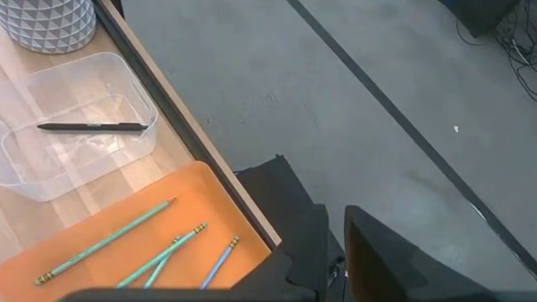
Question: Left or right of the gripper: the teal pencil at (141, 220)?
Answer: Left

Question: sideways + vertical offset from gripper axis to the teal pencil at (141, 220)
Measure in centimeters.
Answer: Left 22.4 centimetres, then down 17.0 centimetres

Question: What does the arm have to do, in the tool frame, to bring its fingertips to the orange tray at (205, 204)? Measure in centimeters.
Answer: Left 14.4 centimetres, then down 16.5 centimetres, then forward 34.0 centimetres

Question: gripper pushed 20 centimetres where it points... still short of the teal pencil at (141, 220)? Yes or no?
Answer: Yes

